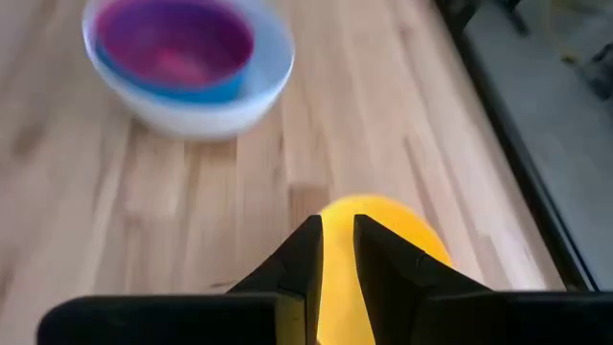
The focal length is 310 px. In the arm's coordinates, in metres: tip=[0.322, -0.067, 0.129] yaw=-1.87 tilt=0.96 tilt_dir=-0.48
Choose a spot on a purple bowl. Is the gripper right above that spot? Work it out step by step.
Purple bowl: pixel (175, 43)
Where the gripper would land: (270, 303)
Offset right in the image ≈ -0.115 m
Offset up in the image ≈ 0.222 m
Image right, in the arm's axes = (cos(yaw), sin(yaw)) = (cos(-1.87), sin(-1.87)) = (-0.295, -0.956)
Image up, in the arm's axes = (-sin(yaw), cos(yaw)) = (0.956, -0.295)
Move = offset right · image right + offset up · image up = -0.115 · (-0.295, -0.956) + 0.222 · (0.956, -0.295) = (0.246, 0.044) m
Goal = tip + move = (0.322, -0.067) + (0.246, 0.044) = (0.568, -0.023) m
Distance to move = √(0.246² + 0.044²) = 0.250 m
Lined up (within 0.02 m)? 0.250 ≥ 0.02, so no
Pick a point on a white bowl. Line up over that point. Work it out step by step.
White bowl: pixel (201, 121)
Where the gripper would land: (270, 303)
Offset right in the image ≈ -0.070 m
Offset up in the image ≈ 0.116 m
Image right, in the arm's axes = (cos(yaw), sin(yaw)) = (cos(-1.87), sin(-1.87)) = (-0.295, -0.956)
Image up, in the arm's axes = (-sin(yaw), cos(yaw)) = (0.956, -0.295)
Move = offset right · image right + offset up · image up = -0.070 · (-0.295, -0.956) + 0.116 · (0.956, -0.295) = (0.132, 0.033) m
Goal = tip + move = (0.322, -0.067) + (0.132, 0.033) = (0.454, -0.034) m
Distance to move = √(0.132² + 0.033²) = 0.136 m
Lined up to begin with (within 0.02 m)? 0.136 ≥ 0.02, so no
